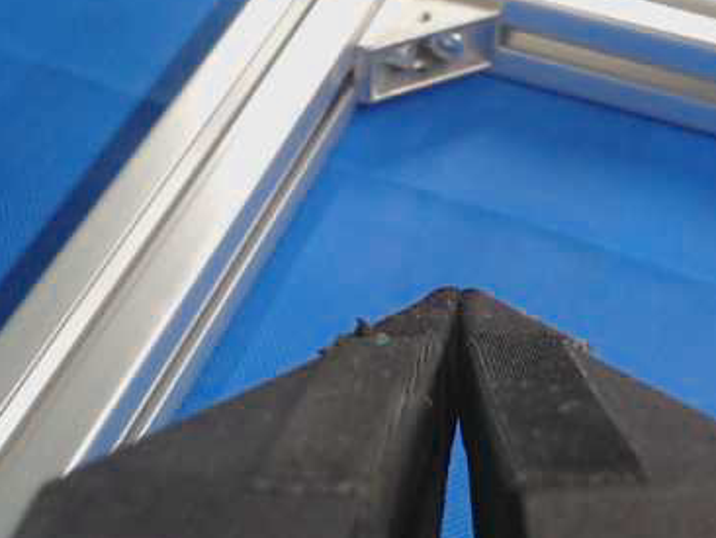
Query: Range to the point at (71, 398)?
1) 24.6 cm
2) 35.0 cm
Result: 1) 24.6 cm
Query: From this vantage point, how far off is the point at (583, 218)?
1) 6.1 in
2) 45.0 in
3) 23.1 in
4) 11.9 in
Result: 4) 11.9 in
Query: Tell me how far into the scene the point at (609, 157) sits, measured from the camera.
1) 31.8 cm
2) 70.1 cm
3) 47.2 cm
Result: 1) 31.8 cm
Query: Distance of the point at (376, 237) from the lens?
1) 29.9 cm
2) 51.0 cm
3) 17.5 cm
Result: 1) 29.9 cm
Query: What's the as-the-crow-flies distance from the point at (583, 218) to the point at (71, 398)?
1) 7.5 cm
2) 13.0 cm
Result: 2) 13.0 cm
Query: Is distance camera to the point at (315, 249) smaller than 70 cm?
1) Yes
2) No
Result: 1) Yes
